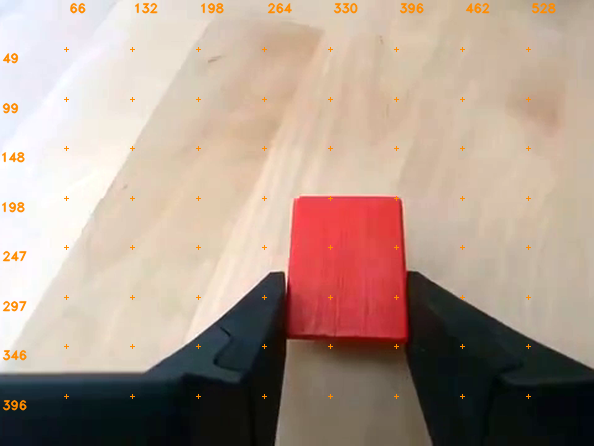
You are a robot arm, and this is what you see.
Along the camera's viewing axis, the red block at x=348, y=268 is 4 inches out.
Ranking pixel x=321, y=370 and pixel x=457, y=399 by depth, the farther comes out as pixel x=321, y=370.
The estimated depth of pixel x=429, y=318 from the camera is 3 inches.
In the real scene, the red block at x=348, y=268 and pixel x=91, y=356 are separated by 3 inches, point to point.
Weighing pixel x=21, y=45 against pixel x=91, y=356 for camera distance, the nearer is pixel x=91, y=356.
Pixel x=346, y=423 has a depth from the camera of 4 inches.
